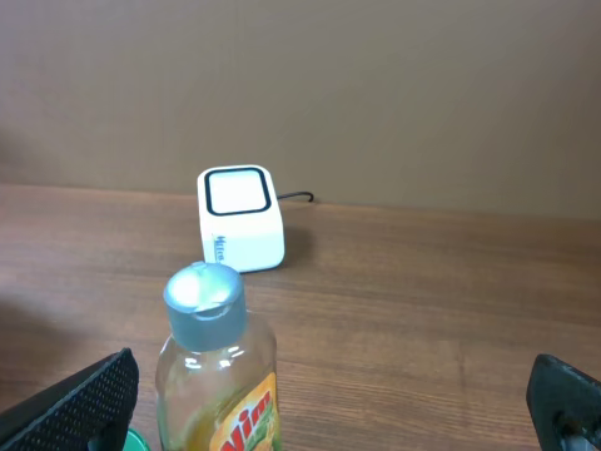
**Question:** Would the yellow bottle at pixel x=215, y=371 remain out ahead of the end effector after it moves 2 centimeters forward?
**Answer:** Yep.

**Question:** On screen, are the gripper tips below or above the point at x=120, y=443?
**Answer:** The gripper tips appear above the point at x=120, y=443 in the 2D image.

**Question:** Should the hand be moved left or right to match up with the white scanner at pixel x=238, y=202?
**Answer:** Confirmed: left.

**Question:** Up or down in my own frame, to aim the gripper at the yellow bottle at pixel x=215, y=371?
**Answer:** You'd move down.

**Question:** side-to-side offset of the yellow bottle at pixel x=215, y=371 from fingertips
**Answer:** Maybe 0.047 meters to the left.

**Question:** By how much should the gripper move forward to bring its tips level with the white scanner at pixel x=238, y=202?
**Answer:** About 0.364 meters along the axis.

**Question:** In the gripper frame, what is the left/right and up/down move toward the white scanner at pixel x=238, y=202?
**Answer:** The gripper should go 0.111 meters to the left and 0.100 meters down.

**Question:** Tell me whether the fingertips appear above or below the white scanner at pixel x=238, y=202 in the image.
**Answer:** In the image, the fingertips are below the white scanner at pixel x=238, y=202.

